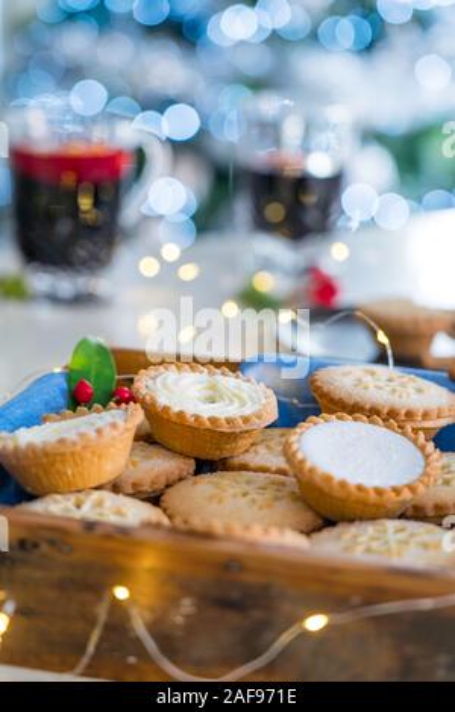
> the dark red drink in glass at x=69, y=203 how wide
approx. 2.8 in
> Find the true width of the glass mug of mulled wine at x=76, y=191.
approx. 5.0 in
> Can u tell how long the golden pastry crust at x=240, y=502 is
approx. 2.7 in
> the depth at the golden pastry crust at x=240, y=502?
approx. 29.3 in
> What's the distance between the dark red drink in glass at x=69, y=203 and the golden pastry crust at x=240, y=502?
approx. 20.3 in
